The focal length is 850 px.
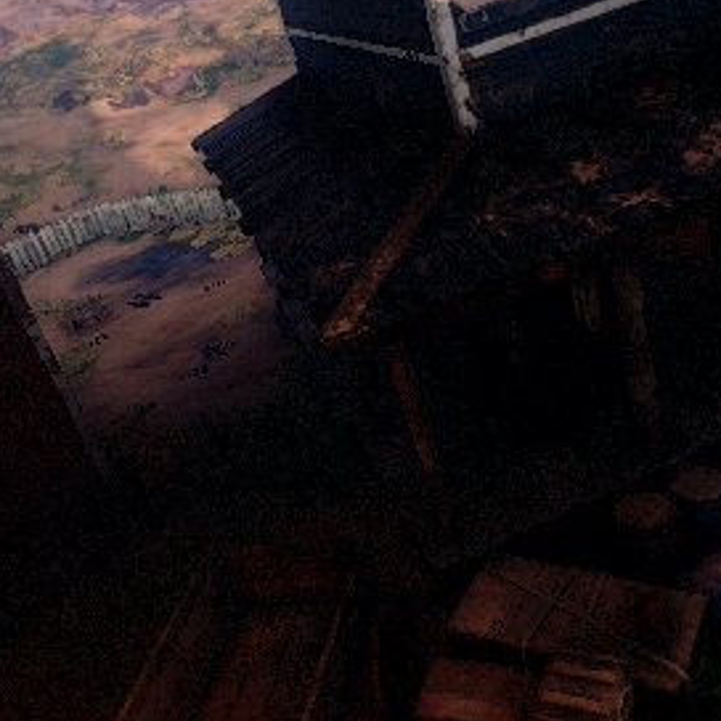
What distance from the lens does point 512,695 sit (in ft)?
23.2

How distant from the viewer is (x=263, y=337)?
16.3 metres

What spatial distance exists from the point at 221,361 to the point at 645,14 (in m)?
9.89

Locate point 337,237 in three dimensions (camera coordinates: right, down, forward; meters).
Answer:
(-0.21, -1.22, 8.18)

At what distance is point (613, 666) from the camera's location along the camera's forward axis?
6.58 m

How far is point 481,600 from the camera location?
25.7ft

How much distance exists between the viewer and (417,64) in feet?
29.7

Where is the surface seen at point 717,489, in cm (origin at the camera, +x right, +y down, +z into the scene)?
(338, 119, 801)

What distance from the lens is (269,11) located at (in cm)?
3801

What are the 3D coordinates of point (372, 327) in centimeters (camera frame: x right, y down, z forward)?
(10, -28, 658)

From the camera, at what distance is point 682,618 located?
7012mm

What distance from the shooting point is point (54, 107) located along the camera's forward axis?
113ft

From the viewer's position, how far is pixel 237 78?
33656 mm
